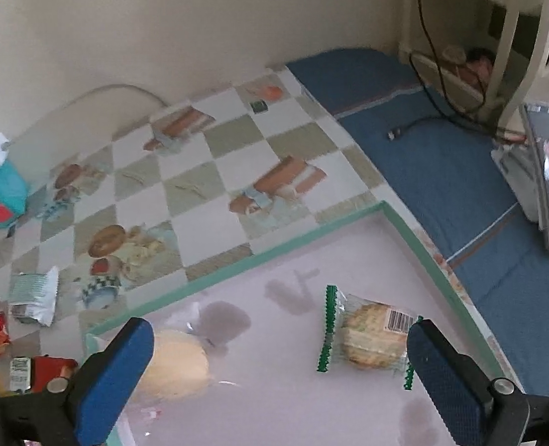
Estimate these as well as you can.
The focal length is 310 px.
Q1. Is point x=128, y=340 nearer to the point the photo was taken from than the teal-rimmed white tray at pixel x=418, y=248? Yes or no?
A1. Yes.

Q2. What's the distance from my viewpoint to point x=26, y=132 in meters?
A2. 0.340 metres.

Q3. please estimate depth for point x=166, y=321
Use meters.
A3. 0.247 metres.

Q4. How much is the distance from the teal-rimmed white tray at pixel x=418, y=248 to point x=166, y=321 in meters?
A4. 0.224 metres.

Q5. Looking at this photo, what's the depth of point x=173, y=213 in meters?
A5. 0.317 metres.

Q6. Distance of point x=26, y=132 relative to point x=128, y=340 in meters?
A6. 0.458 metres.

